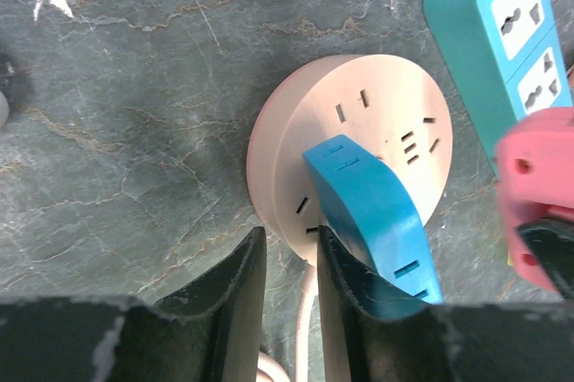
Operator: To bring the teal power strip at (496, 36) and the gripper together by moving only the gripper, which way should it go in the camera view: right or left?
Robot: right
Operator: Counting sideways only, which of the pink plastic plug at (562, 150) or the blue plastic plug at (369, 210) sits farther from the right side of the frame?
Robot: the blue plastic plug
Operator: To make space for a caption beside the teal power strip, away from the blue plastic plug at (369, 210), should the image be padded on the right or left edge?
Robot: right
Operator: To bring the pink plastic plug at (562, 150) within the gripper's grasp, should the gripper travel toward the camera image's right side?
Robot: yes
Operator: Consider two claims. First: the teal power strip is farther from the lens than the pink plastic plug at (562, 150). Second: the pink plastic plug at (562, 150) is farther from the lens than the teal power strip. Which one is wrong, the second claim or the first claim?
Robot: the second claim
